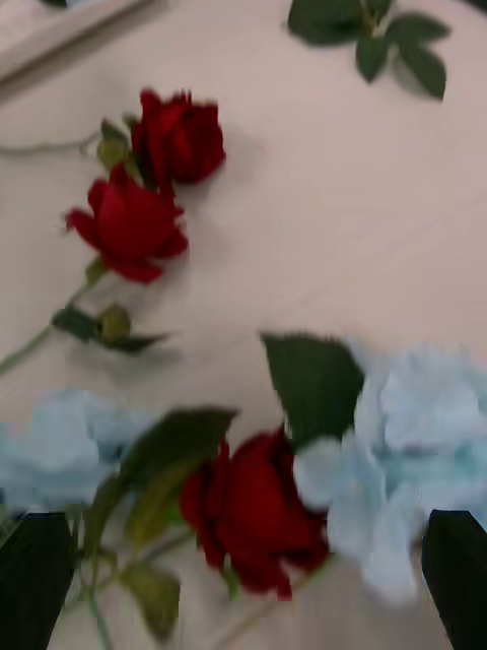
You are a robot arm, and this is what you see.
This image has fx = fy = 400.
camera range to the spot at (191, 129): 33.5 cm
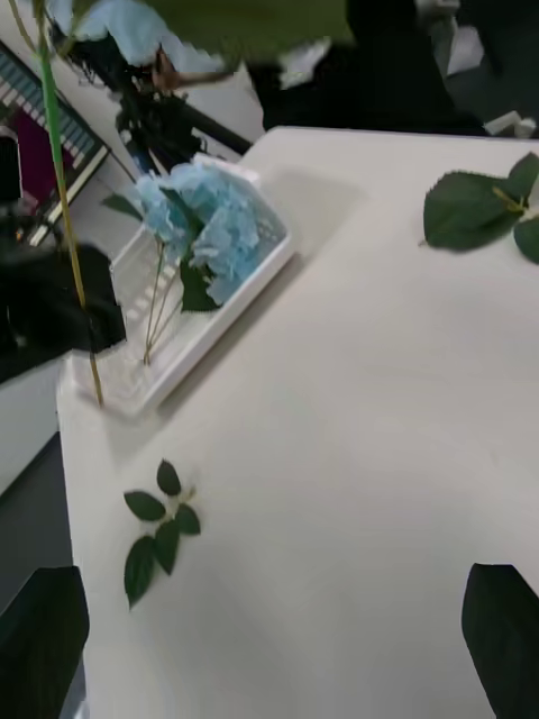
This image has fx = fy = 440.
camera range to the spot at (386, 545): 32.9 cm
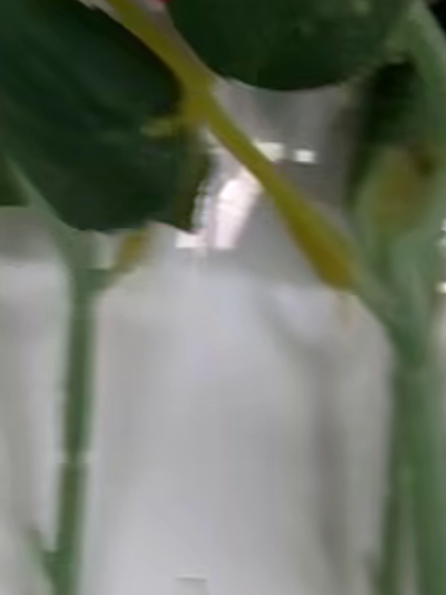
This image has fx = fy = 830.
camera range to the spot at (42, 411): 17.6 cm
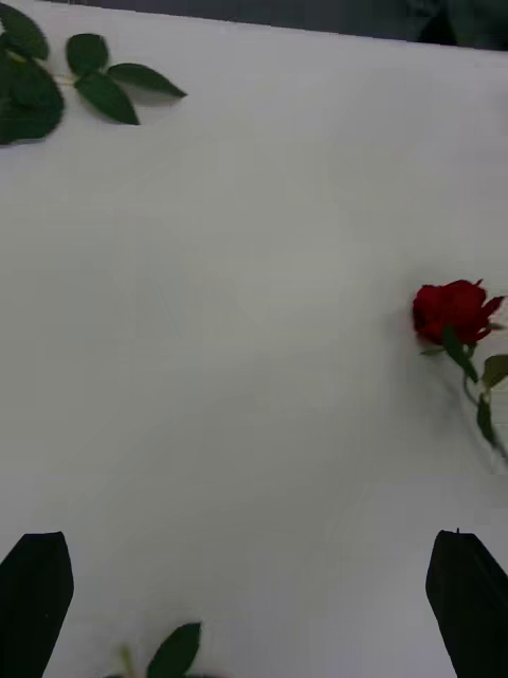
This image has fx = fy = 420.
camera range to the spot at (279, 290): 38.9 cm
